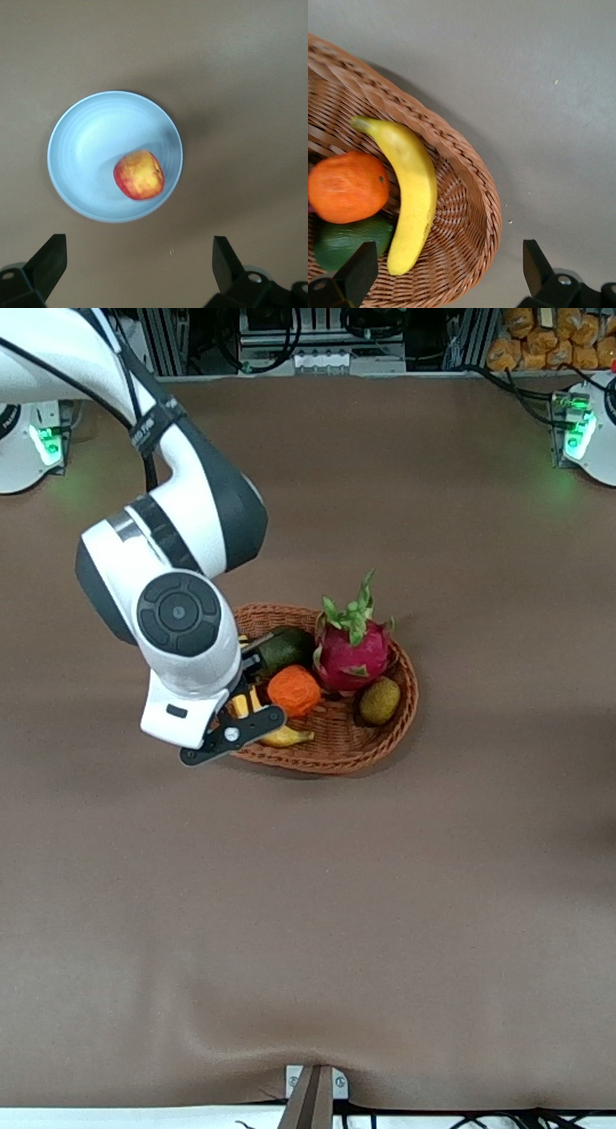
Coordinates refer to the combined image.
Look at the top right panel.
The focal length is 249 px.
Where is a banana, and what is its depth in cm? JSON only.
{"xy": [410, 192], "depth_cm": 24.9}
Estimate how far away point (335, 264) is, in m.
0.256
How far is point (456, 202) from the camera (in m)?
0.299
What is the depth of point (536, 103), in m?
0.274
